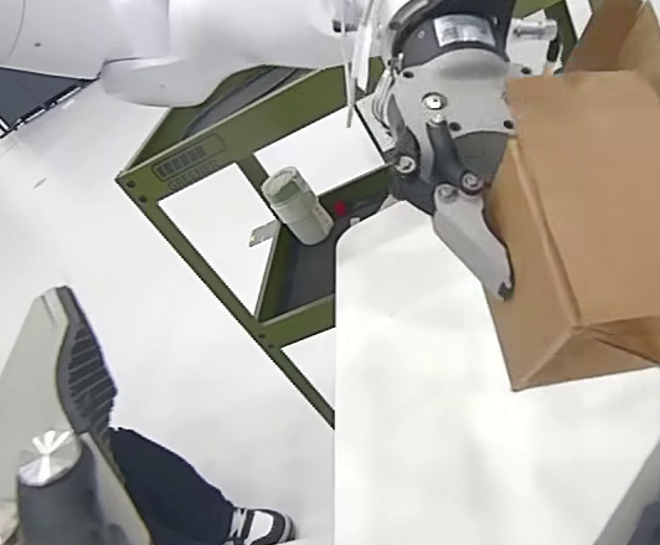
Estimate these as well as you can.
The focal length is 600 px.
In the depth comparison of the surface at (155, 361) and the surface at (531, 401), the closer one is the surface at (531, 401).
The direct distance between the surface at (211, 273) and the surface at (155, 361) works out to 113 cm.
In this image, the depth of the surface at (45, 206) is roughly 354 cm.
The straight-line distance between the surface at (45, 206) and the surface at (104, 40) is 339 cm.
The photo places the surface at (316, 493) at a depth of 126 cm.
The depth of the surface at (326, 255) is 108 cm.
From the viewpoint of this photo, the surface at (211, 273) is 91 cm away.
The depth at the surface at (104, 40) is 47 cm.
